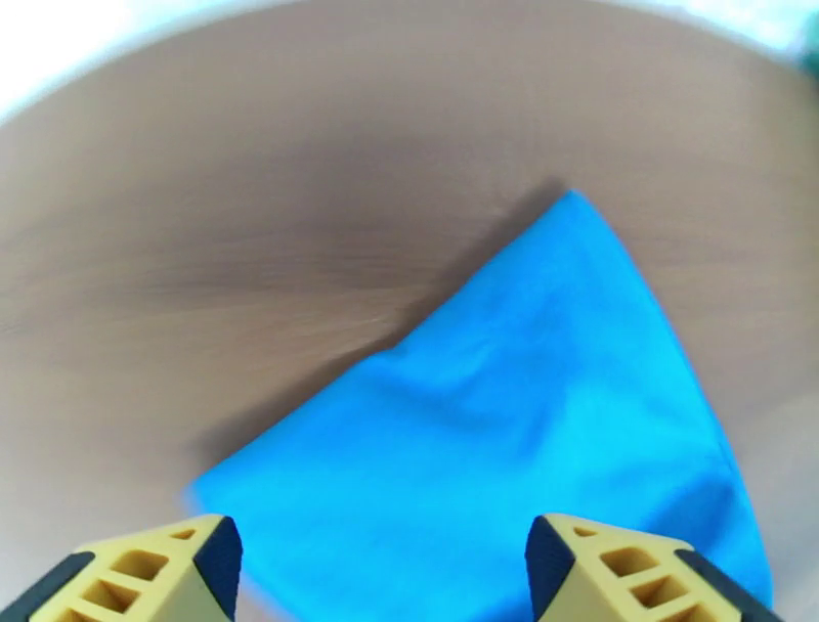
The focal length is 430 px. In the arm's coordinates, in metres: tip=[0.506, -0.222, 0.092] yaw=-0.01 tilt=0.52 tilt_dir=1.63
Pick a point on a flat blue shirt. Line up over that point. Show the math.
Flat blue shirt: pixel (512, 439)
Where the gripper would land: (403, 447)
Error right in the picture ≈ 0.046 m
Error up in the picture ≈ 0.003 m
Picture right, in the arm's axes = (cos(yaw), sin(yaw)) = (cos(-0.01), sin(-0.01)) = (1.000, -0.010)
Picture up, in the arm's axes = (-sin(yaw), cos(yaw)) = (0.010, 1.000)
Move = error right · picture right + error up · picture up = 0.046 · (1.000, -0.010) + 0.003 · (0.010, 1.000) = (0.046, 0.003) m
Target = tip + move = (0.506, -0.222) + (0.046, 0.003) = (0.552, -0.219) m
Length of the move = √(0.046² + 0.003²) = 0.046 m
Lined up already (within 0.02 m)? 0.046 ≥ 0.02, so no
